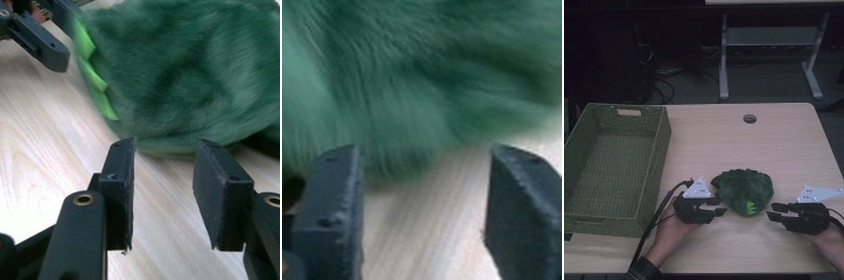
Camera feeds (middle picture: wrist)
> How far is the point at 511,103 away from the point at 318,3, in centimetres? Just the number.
6.2
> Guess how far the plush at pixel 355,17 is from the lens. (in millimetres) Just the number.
138
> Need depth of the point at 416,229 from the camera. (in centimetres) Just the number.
15.1
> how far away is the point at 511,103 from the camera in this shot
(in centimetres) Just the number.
15.1
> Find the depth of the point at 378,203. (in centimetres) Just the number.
15.5
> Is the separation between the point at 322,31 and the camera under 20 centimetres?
Yes.
